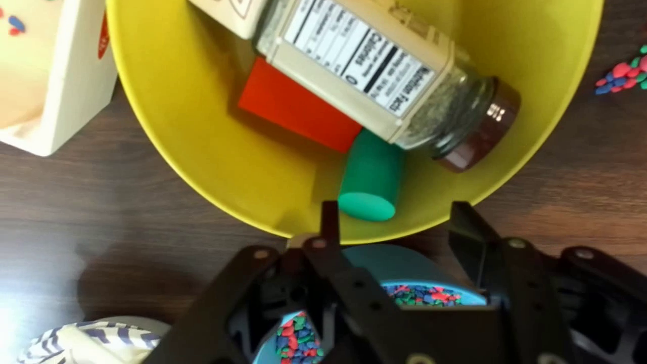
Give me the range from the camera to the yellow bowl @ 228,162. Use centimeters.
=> 17.6 centimeters.
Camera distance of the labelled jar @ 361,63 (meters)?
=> 0.147 meters.
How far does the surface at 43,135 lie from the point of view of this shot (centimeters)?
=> 14.4 centimeters.
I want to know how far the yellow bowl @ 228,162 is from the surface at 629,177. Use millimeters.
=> 272 millimeters.
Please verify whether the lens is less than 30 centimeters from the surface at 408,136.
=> Yep.
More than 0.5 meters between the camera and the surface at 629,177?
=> Nope.
